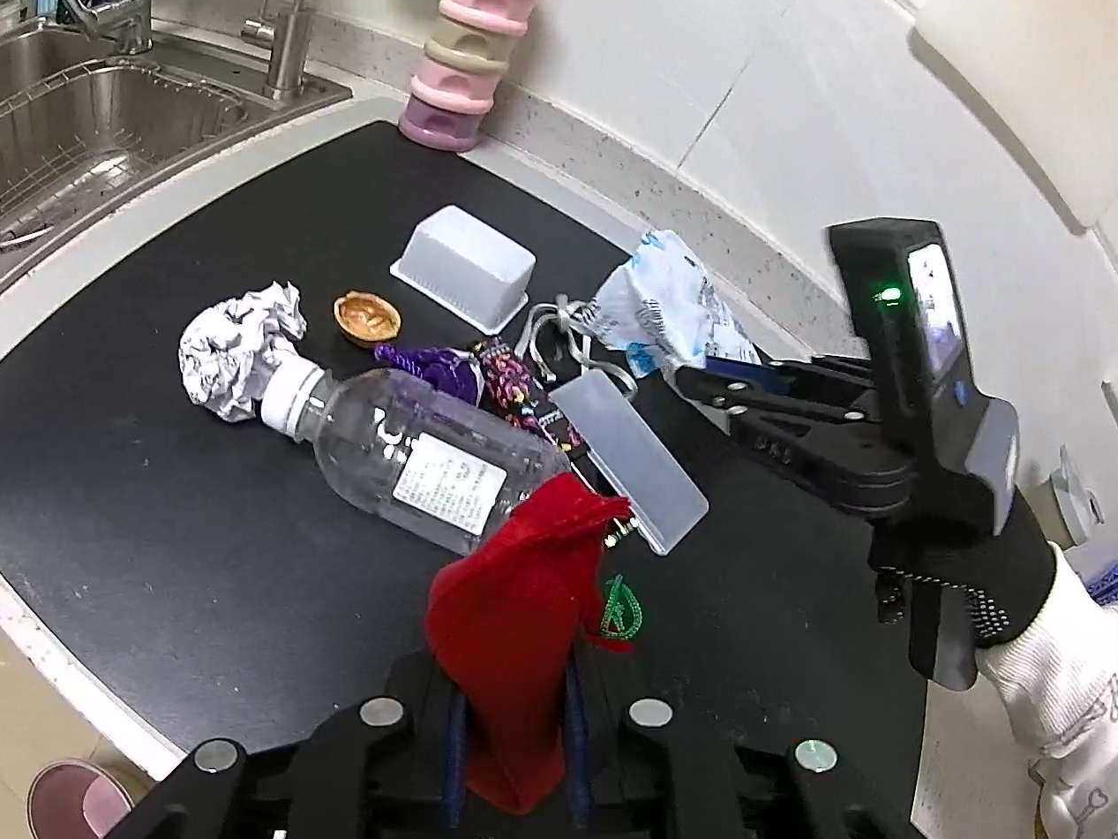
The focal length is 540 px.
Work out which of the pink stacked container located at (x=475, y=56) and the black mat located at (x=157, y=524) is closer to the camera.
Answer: black mat
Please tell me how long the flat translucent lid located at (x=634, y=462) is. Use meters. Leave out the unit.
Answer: 0.107
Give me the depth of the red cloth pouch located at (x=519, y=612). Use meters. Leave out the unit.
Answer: 0.089
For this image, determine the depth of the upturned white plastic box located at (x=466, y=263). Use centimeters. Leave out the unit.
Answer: 29.3
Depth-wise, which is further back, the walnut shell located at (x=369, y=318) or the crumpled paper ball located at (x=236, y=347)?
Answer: walnut shell
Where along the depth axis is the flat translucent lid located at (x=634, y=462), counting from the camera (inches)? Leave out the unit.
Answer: 11.5
